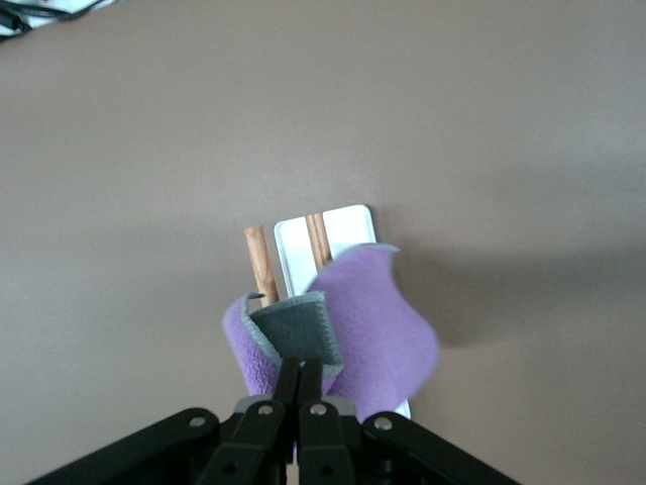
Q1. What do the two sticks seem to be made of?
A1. Light brown wood

Q2. Is point column 476, row 25 or is the purple towel at pixel column 378, row 323 the farther one from the camera?
A2. point column 476, row 25

Q3. Between point column 625, row 171 and the purple towel at pixel column 378, row 323, how far is it? Answer in centimeters. No need to be exact. Leave out the unit.
A3. 28

Q4. Distance of point column 625, row 171 from the lens? Answer in centimeters. No need to be exact. Leave out the unit.
A4. 33

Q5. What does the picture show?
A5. A black gripper is at a purple and grey cloth that partly covers two wooden sticks and a white flat object on a plain greyish-brown surface.

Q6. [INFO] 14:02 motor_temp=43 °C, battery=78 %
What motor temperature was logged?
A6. The logged motor temperature was 43 °C.

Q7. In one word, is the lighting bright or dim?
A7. Dim

